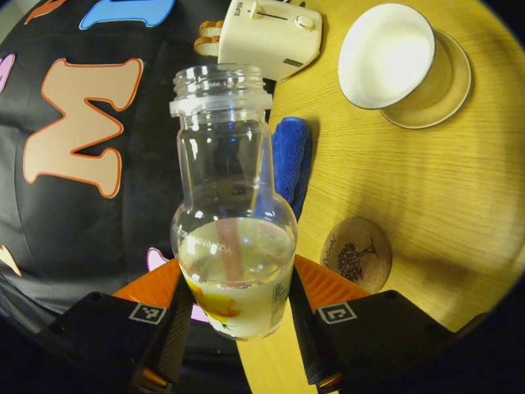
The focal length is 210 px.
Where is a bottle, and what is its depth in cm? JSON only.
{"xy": [235, 230], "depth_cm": 8.0}
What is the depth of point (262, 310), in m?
0.089
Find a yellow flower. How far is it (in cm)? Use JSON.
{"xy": [214, 303], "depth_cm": 8.6}
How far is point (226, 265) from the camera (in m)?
0.080
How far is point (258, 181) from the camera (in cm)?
8.2
